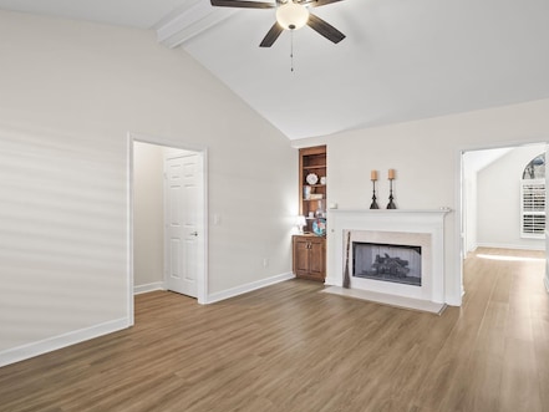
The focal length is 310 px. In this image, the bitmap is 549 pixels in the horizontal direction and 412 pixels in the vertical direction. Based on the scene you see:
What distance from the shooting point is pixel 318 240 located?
545 centimetres

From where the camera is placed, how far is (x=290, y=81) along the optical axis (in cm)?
416

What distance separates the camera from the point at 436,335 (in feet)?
10.2

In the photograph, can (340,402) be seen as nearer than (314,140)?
Yes

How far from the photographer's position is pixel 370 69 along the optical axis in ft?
11.9

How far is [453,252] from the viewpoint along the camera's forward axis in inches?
161

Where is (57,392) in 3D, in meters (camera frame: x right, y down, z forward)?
(-1.55, 1.34, 2.30)

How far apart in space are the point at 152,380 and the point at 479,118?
14.9 feet

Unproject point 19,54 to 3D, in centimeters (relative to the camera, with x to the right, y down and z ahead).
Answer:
(-217, -130, 286)

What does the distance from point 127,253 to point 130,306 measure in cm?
59

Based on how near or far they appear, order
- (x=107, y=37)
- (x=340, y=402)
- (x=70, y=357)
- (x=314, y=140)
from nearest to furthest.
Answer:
(x=340, y=402) → (x=70, y=357) → (x=107, y=37) → (x=314, y=140)

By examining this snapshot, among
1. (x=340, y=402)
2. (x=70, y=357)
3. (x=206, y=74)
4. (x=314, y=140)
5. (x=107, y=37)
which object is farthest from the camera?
(x=314, y=140)

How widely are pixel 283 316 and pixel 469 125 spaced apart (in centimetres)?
340

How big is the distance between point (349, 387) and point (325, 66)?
10.9 feet

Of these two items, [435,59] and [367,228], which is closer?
[435,59]

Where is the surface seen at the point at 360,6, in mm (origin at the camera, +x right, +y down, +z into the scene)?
(779, -1778, 2839)

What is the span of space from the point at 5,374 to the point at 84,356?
0.53 metres

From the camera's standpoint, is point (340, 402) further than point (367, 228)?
No

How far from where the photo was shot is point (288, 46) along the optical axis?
139 inches

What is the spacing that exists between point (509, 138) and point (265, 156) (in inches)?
132

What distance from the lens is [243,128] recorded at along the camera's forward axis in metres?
4.85

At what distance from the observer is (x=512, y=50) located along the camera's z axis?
9.73ft

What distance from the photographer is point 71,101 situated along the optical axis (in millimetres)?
3151
